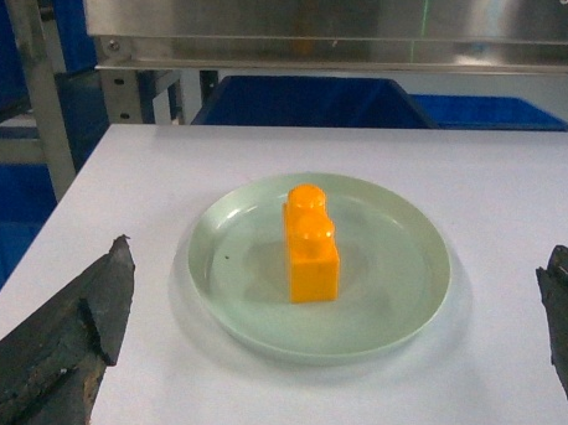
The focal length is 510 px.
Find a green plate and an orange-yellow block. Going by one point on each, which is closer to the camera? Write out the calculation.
Green plate: pixel (393, 253), depth ≈ 36.9 cm
Orange-yellow block: pixel (313, 257), depth ≈ 31.3 cm
Compare the depths: 31.3 < 36.9
Answer: orange-yellow block
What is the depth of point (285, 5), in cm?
44.6
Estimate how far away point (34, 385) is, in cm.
7.0
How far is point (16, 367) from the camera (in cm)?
6.9
